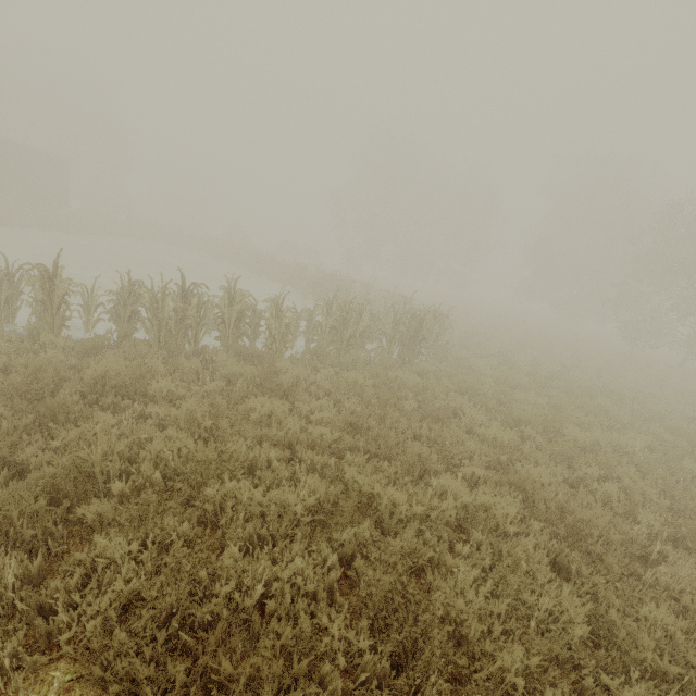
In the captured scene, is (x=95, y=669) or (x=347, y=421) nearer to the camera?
(x=95, y=669)

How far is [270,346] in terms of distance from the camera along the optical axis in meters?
8.83

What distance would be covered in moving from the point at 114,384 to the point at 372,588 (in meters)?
5.20

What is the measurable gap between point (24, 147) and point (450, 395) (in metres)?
34.8

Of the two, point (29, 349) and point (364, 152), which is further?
point (364, 152)

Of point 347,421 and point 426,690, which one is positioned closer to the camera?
point 426,690

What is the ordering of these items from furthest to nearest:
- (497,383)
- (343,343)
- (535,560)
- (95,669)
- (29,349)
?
(497,383) > (343,343) > (29,349) > (535,560) > (95,669)

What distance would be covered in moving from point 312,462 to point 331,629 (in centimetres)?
250

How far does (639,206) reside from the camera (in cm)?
3259

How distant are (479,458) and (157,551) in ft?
15.3

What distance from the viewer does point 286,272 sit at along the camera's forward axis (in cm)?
2227

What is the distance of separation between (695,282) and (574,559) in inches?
973

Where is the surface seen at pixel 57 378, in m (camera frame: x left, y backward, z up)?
(4.20, -5.02, -0.45)

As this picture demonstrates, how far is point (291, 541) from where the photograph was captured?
12.6 ft

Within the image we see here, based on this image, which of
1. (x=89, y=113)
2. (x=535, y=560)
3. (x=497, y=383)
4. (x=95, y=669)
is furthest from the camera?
(x=89, y=113)

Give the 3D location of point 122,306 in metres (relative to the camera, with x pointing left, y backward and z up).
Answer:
(5.29, -8.16, 0.98)

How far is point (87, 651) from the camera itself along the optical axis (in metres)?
2.32

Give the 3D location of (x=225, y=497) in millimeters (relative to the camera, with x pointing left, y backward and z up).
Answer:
(1342, -3816, -1640)

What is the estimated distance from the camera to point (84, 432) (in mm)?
4117
